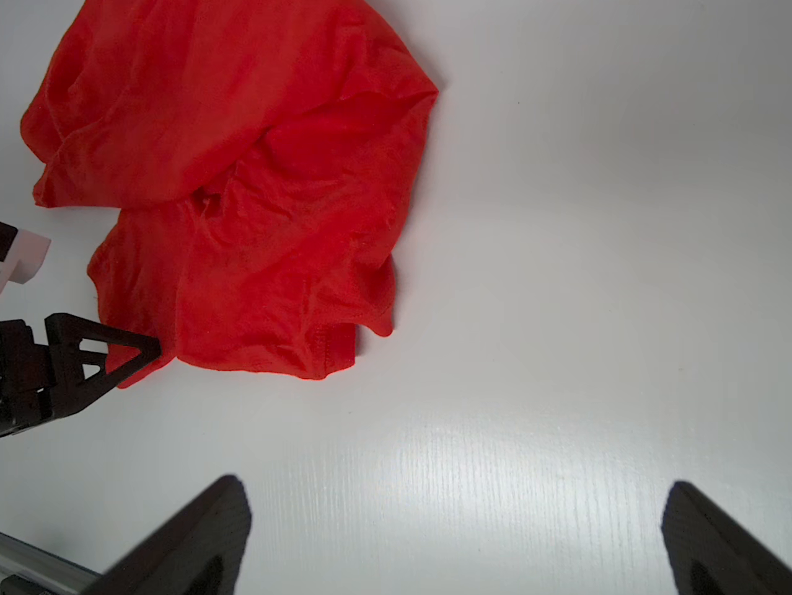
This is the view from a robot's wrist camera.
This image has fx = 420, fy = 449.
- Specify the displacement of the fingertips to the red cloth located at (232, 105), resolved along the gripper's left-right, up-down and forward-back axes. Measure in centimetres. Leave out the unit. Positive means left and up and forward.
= 15.6, 5.3, 25.2
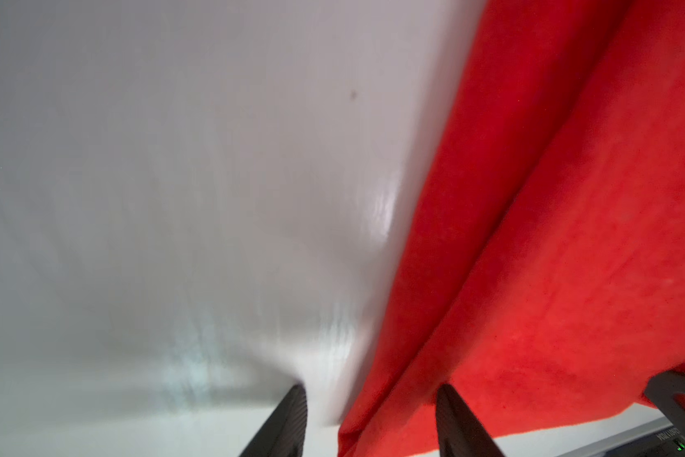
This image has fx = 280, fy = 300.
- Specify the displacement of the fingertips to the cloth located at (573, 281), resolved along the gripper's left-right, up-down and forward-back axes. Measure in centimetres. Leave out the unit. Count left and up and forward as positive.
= -6.7, 3.9, 1.0
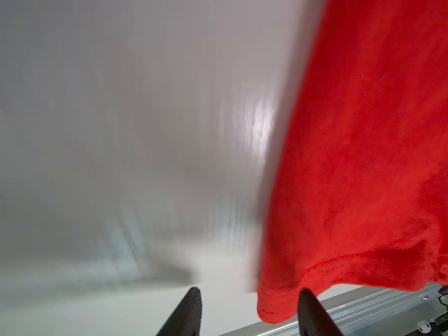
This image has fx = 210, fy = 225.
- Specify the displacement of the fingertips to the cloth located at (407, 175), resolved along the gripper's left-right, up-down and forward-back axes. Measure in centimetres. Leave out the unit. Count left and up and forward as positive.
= -7.0, 5.1, 1.8
